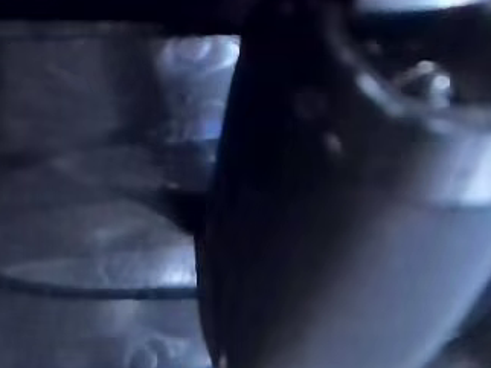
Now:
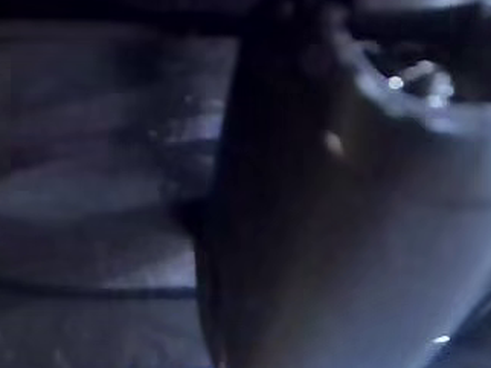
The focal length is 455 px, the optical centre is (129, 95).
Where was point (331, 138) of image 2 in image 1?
on the gripper
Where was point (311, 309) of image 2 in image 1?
on the gripper
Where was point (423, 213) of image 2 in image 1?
on the gripper
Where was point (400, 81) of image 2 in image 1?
on the gripper
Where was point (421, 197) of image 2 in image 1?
on the gripper
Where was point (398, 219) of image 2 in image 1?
on the gripper
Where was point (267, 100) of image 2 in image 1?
on the gripper
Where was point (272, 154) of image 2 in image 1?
on the gripper
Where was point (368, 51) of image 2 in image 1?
on the gripper
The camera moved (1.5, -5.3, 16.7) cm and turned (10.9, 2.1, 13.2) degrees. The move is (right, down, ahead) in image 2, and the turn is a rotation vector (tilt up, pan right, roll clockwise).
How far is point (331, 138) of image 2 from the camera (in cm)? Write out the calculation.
In image 1: it moves with the camera, so can't triangulate
Estimated depth ≈ 5.2 cm
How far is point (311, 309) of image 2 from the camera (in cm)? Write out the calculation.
In image 1: it moves with the camera, so can't triangulate
Estimated depth ≈ 6.6 cm
